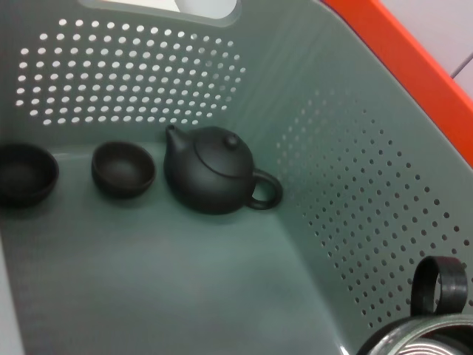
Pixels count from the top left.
- How wide is the dark teapot, for grasping purposes?
- 0.086 metres
- The dark teapot is how far from the camera?
- 0.348 metres
